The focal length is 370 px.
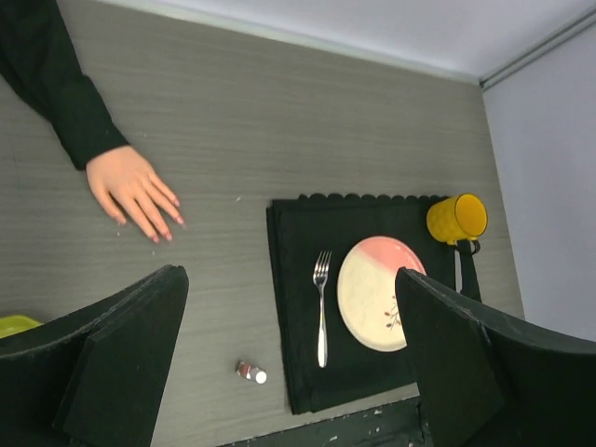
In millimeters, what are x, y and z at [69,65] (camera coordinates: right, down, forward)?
(-327, -228, 515)

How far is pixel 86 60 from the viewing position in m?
0.563

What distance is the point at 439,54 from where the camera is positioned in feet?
2.858

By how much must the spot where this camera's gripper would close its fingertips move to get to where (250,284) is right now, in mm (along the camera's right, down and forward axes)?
(-76, 78, 446)

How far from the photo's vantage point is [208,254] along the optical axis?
57.7 cm

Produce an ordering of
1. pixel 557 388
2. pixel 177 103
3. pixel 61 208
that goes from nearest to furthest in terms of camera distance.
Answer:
pixel 557 388 < pixel 61 208 < pixel 177 103

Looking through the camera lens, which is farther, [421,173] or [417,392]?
[421,173]

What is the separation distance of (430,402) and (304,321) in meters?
0.515

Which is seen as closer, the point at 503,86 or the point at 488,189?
the point at 488,189

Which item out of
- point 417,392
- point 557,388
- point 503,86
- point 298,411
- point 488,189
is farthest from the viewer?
point 503,86

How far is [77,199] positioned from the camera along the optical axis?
519 millimetres

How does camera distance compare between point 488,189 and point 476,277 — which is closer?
point 476,277

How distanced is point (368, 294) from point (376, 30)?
1.809 ft

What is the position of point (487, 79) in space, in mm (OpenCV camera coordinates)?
(505, -391, 970)

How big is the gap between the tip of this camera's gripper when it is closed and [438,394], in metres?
0.069

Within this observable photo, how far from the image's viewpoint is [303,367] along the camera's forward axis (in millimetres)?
596

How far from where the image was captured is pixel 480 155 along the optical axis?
90.2cm

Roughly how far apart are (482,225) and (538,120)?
0.356 meters

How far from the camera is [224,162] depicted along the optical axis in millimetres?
621

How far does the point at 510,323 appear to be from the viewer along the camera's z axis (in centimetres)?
8.5

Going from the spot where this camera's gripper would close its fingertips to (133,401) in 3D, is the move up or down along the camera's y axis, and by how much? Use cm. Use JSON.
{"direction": "down", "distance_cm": 3.0}

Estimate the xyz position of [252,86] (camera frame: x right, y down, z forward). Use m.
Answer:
(-0.085, -0.258, 0.676)

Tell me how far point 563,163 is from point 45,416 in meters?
0.998

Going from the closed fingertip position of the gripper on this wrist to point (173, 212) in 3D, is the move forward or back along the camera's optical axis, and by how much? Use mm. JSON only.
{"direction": "forward", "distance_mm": 403}

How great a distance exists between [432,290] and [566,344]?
45mm

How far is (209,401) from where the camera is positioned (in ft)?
1.754

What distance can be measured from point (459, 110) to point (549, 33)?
242 millimetres
